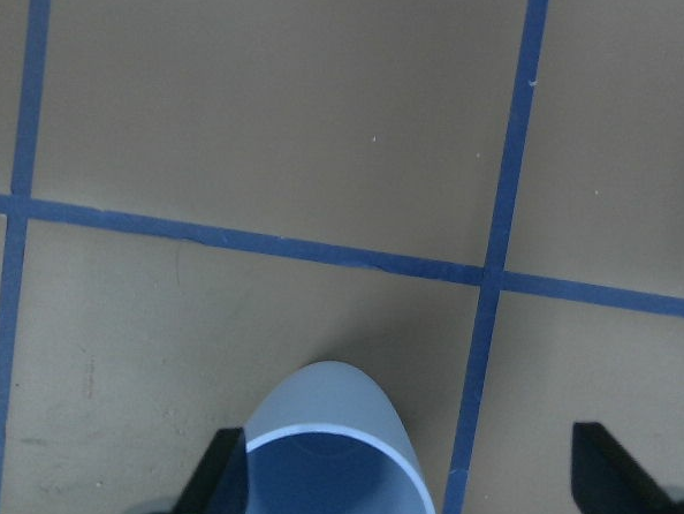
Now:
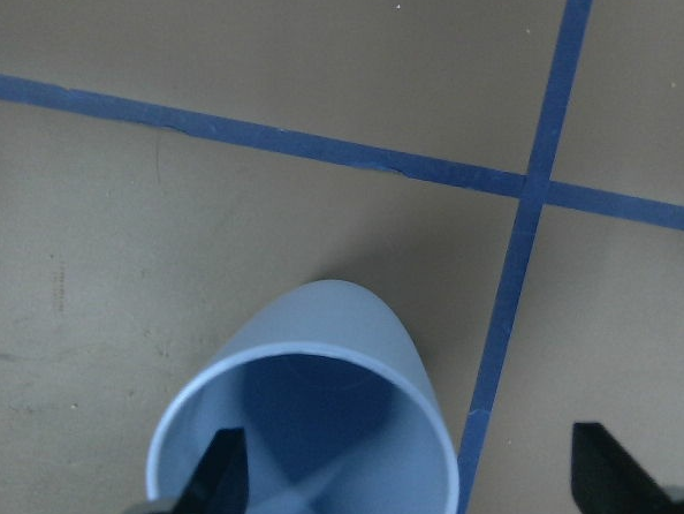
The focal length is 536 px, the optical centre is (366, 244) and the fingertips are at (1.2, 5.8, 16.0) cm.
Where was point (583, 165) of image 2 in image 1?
[530, 257]
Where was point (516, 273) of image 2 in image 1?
[482, 349]
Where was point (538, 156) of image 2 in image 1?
[493, 251]
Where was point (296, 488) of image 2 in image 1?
out of view
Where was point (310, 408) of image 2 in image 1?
[311, 476]
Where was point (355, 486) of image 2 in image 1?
out of view
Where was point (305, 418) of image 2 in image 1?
[308, 486]
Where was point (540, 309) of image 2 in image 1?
[504, 379]
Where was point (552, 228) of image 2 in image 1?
[508, 310]
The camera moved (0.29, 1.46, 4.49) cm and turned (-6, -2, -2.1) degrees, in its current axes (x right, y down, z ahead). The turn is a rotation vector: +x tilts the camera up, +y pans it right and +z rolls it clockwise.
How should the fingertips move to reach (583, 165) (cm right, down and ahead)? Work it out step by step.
Same point in image 1: (530, 257)
Lens distortion: small
Without the rotation = (530, 257) rotated by (6, 2, 2.1) degrees = (552, 207)
Disparity in y = 207 − 165 = 42 px
Pixels from centre = 207 − 244 = -37 px
Depth = (focal length × move down − pixels from centre × move ahead) ÷ disparity = (536 × 1.46 − (-37) × 4.49) ÷ 42 = (782.56 − (-166.13)) ÷ 42 = 948.69 ÷ 42 = 22.6 cm
Right of the camera = (x − centre x) × depth ÷ focal length = (583 − 366) × 22.6 ÷ 536 = 9.1 cm
Down from the camera = (y − centre y) × depth ÷ focal length = (165 − 244) × 22.6 ÷ 536 = -3.3 cm
From the fingertips = (right, down, depth) − fingertips = (9.1, -3.3, 22.6) − (1.2, 5.8, 16.0) = (7.9, -9.1, 6.6) cm
Would closing now pinch that exact spot? no
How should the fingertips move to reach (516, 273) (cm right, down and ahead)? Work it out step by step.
Same point in image 1: (482, 349)
Lens distortion: small
Without the rotation = (482, 349) rotated by (6, 2, 2.1) degrees = (497, 297)
Disparity in y = 297 − 273 = 24 px
Pixels from centre = 297 − 244 = 53 px
Depth = (focal length × move down − pixels from centre × move ahead) ÷ disparity = (536 × 1.46 − 53 × 4.49) ÷ 24 = (782.56 − 237.97) ÷ 24 = 544.59 ÷ 24 = 22.7 cm
Right of the camera = (x − centre x) × depth ÷ focal length = (516 − 366) × 22.7 ÷ 536 = 6.4 cm
Down from the camera = (y − centre y) × depth ÷ focal length = (273 − 244) × 22.7 ÷ 536 = 1.2 cm
From the fingertips = (right, down, depth) − fingertips = (6.4, 1.2, 22.7) − (1.2, 5.8, 16.0) = (5.2, -4.6, 6.7) cm
Would closing now pinch that exact spot? no
